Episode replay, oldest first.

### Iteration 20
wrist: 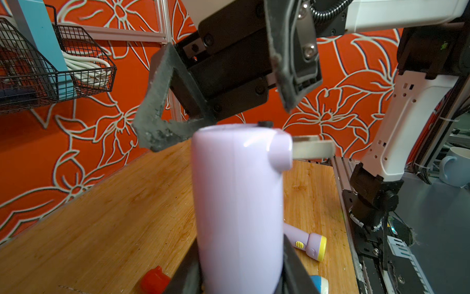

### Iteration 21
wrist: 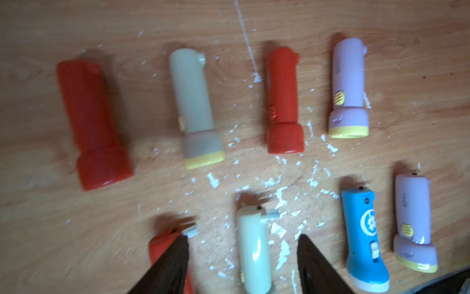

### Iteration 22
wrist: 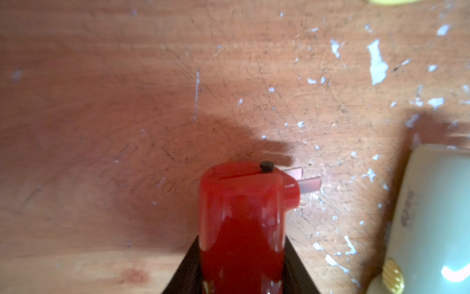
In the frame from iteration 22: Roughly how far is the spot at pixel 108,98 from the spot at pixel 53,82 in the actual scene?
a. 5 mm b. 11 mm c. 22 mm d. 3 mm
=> c. 22 mm
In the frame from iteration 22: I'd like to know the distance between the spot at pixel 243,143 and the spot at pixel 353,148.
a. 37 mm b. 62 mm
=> b. 62 mm
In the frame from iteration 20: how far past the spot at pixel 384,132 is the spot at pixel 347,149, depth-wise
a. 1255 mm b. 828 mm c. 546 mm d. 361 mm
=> d. 361 mm
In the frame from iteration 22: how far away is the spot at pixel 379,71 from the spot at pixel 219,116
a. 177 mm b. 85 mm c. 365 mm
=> b. 85 mm
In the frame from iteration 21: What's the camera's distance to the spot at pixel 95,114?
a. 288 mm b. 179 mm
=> b. 179 mm
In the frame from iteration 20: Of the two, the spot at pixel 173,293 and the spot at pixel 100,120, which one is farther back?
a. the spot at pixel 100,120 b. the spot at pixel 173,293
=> a. the spot at pixel 100,120
